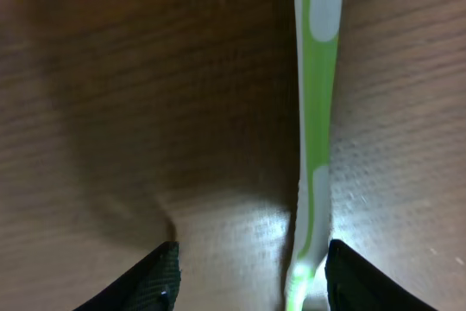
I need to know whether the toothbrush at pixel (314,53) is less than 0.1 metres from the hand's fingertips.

yes

